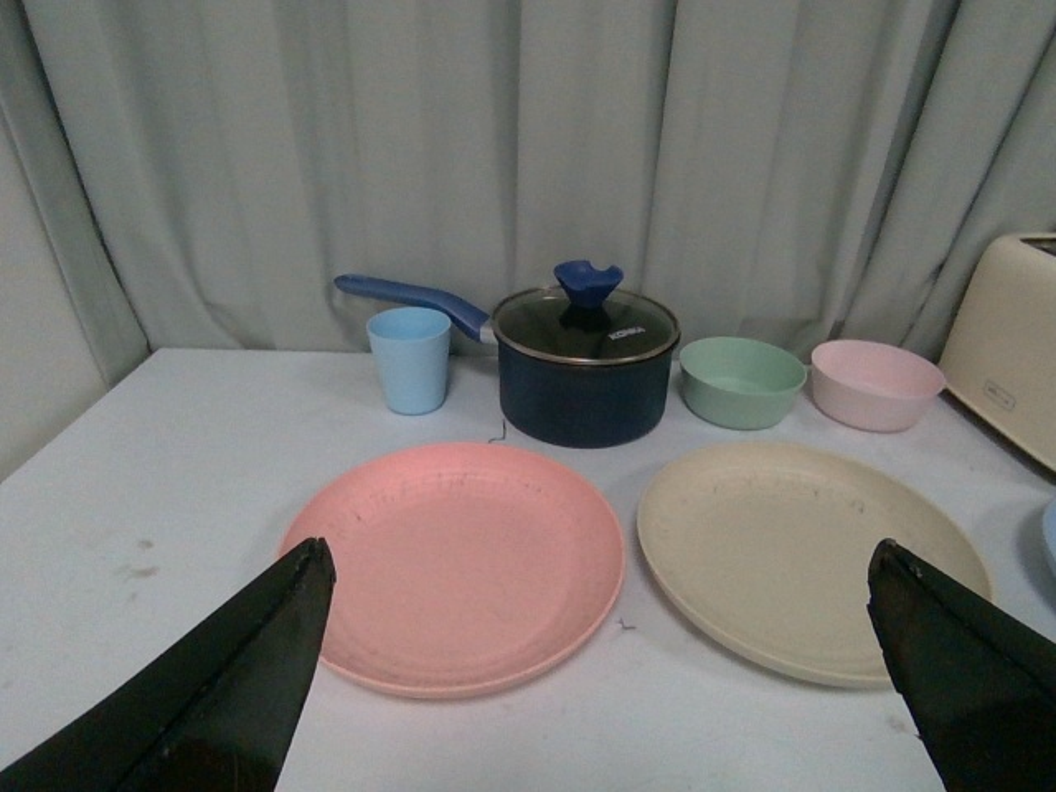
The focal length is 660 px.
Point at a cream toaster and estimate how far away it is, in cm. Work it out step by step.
Location: (999, 355)
Edge pixels: (997, 238), (997, 429)
Size in pixels = 429 - 238 = 191 px
Actual size: about 18.1 cm
Depth = focal length * actual size / size in pixels = 660 * 18.1 / 191 = 62.5 cm
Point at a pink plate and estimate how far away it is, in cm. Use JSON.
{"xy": [479, 551], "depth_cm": 46.1}
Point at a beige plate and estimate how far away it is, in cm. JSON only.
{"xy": [761, 535], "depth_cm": 48.0}
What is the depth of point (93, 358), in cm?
64.4
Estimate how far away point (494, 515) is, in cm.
49.4
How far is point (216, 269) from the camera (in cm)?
66.7
